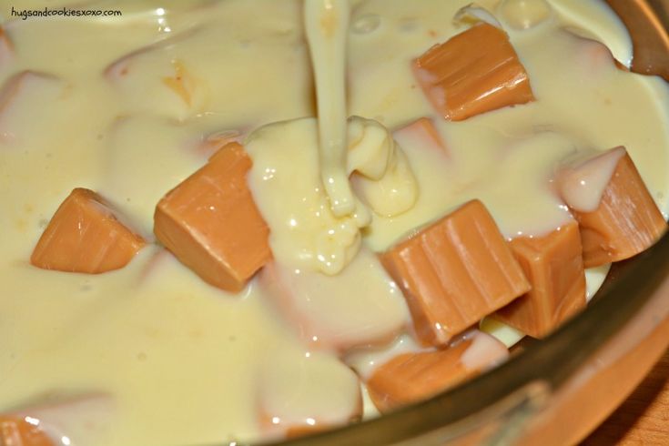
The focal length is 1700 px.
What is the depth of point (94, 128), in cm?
30.6
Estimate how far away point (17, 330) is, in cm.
27.5
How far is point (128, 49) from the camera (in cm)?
32.4
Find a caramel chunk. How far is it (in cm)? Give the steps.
Pixel: (455, 273)
Edge pixels: (411, 315), (499, 231)
Span in pixels = √((499 - 411)² + (315 - 231)²) = 122 px
Real span ≈ 1.9 cm
Distance = focal length × real span / span in pixels = 1700 × 1.9 / 122 = 26.5 cm
